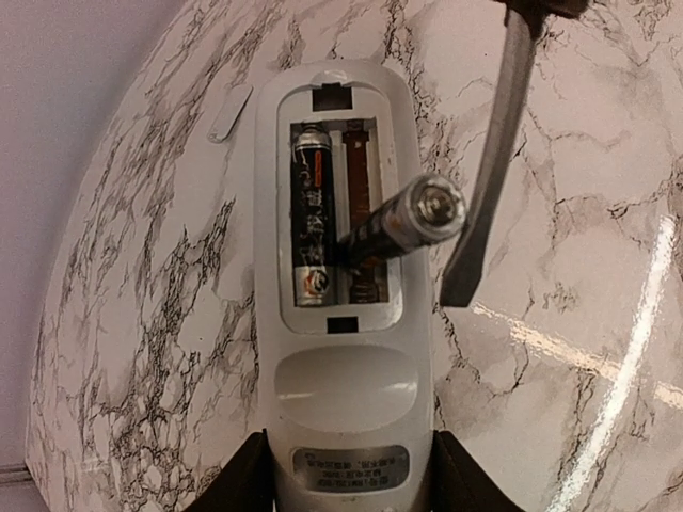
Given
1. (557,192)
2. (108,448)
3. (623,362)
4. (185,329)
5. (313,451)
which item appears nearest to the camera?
(313,451)

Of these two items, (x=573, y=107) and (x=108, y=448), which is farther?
(x=108, y=448)

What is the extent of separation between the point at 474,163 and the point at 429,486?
0.18m

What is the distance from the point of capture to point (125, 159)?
36.2cm

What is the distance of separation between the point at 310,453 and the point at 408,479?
0.03m

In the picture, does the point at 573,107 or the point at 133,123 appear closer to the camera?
the point at 573,107

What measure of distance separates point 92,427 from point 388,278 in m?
0.41

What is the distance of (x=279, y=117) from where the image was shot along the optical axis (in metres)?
0.09

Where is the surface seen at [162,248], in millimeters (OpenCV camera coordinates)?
(-166, -14, 295)

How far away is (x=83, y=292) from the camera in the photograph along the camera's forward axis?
0.35 metres

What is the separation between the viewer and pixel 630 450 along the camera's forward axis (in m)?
0.13

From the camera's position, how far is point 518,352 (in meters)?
0.17

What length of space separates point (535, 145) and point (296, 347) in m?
0.19

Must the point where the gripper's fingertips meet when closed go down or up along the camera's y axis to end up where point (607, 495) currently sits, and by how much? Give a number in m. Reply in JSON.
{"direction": "down", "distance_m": 0.072}

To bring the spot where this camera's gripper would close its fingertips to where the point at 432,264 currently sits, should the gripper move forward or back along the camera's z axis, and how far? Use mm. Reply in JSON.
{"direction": "forward", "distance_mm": 105}

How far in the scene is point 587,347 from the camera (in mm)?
156

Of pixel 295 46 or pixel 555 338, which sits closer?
pixel 555 338

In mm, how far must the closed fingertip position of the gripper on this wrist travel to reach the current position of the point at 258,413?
152

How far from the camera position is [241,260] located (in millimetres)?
253

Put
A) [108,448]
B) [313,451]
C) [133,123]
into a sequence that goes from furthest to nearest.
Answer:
[133,123] → [108,448] → [313,451]

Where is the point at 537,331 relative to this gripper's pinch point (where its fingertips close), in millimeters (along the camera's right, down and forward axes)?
(98, -18, 76)

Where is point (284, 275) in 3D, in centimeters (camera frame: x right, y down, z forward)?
(-1.5, 0.3, 8.2)

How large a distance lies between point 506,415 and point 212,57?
42.0 cm

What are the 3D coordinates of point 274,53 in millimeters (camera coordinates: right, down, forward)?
(-68, -195, 292)

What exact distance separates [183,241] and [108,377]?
0.17 m

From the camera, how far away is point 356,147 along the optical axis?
0.284ft

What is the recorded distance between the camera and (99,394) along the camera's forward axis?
302 mm
